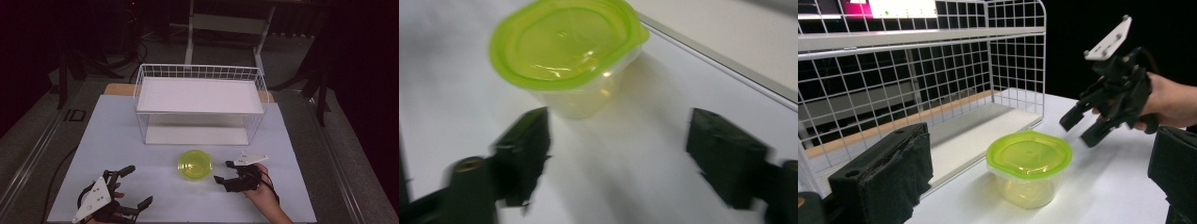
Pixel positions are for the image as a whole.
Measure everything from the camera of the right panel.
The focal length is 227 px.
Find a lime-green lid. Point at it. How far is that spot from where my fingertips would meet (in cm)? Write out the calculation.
Where the fingertips would meet: at (1038, 139), depth ≈ 11.4 cm
Lime-green lid: at (1029, 161), depth ≈ 27.5 cm
Ahead = object depth - fingertip depth = 27.5 - 11.4 = 16.1 cm
Right of the fingertips ≈ 0.4 cm
Down from the fingertips ≈ 3.6 cm
Straight-line distance = √(ahead² + right² + down²) = √(16.1² + 0.4² + 3.6²) = 16.5 cm
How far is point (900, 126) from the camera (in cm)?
50.5
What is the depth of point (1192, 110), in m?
0.338
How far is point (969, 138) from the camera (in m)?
0.420
